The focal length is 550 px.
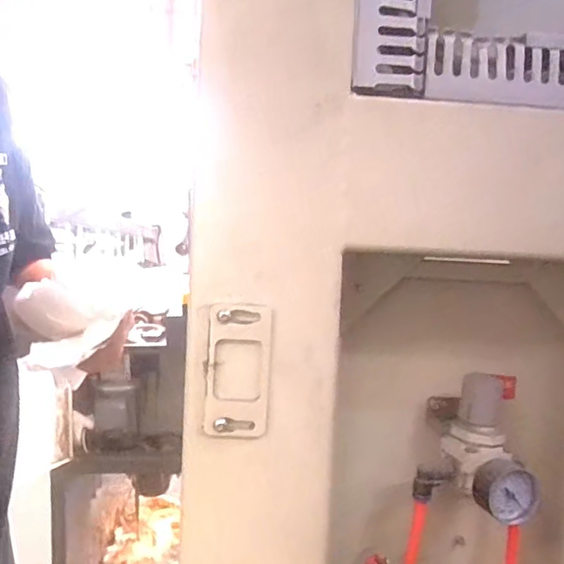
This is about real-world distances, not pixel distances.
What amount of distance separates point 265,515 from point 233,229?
0.617 feet

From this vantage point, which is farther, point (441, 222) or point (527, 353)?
point (527, 353)

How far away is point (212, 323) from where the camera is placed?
13.56 inches

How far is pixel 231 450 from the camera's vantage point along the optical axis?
35.0 centimetres

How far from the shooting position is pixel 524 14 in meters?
0.382

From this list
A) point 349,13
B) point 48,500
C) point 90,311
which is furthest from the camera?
point 48,500

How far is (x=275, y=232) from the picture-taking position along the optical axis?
35.1 cm

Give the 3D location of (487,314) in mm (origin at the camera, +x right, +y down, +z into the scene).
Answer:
(169, 27, 448)

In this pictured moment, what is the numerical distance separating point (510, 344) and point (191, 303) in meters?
0.274

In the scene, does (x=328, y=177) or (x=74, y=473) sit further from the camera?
(x=74, y=473)

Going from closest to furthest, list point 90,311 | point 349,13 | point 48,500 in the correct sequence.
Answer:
point 349,13 < point 90,311 < point 48,500

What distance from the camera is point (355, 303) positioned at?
0.434m

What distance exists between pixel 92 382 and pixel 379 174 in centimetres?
131.0

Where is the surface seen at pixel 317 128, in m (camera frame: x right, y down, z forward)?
(0.022, -0.097, 0.345)

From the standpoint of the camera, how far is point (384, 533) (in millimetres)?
458

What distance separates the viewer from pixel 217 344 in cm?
34.6

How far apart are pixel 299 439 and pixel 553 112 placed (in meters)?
0.270

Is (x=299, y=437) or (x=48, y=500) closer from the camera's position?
(x=299, y=437)

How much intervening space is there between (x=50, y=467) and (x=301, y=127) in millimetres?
1348

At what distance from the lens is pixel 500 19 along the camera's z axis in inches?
15.59

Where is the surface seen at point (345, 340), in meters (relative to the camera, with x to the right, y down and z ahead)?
(0.051, 0.047, 0.437)

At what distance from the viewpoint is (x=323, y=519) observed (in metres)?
0.356

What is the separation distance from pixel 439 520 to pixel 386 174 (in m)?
0.305
